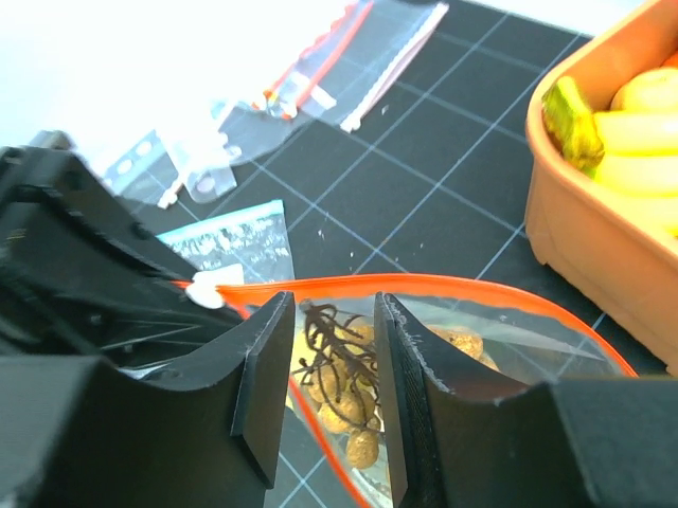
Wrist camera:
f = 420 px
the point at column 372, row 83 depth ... 22.9 in
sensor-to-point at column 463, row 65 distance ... 22.1 in
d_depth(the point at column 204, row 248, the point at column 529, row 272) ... 4.1 in
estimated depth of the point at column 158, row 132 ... 24.8 in
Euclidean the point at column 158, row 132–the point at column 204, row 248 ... 9.4 in
